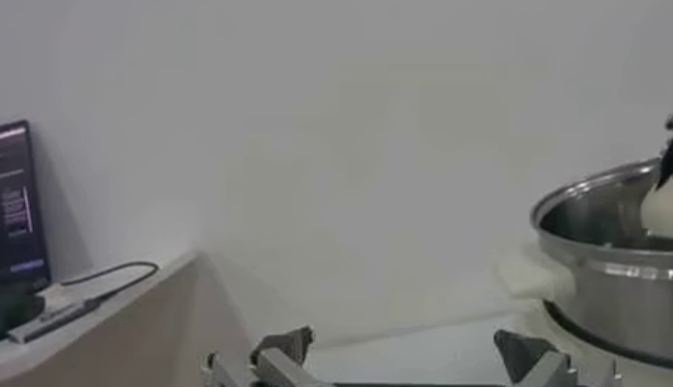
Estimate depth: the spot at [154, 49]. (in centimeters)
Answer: 75.5
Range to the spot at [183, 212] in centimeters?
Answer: 77.9
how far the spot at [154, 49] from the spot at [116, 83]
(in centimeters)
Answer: 8.1
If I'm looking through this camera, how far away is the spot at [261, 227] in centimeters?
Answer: 75.6
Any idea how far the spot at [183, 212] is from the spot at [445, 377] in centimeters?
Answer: 46.2
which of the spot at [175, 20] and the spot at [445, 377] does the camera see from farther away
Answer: spot at [175, 20]
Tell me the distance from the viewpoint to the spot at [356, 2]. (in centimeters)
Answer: 68.1
